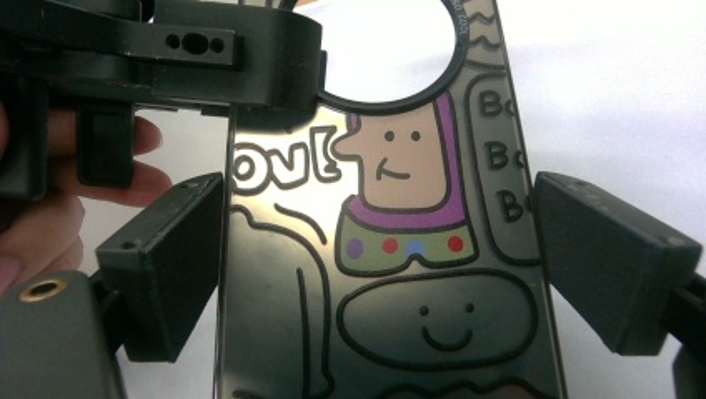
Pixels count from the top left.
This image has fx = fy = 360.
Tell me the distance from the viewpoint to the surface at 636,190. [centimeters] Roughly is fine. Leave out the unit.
13
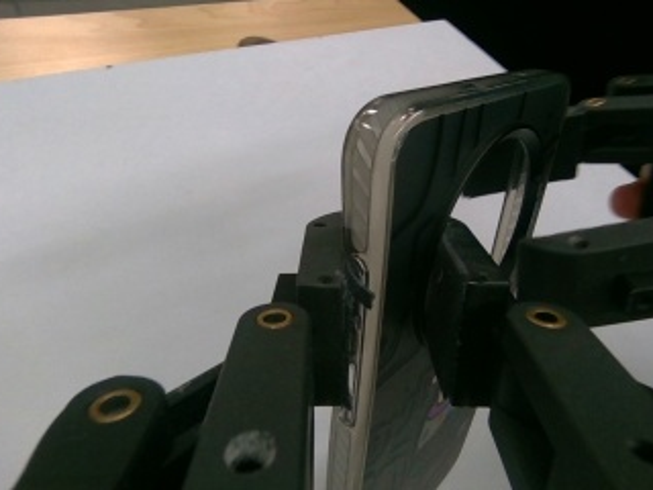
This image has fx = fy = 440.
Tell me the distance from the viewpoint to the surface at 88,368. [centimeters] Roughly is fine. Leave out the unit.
21
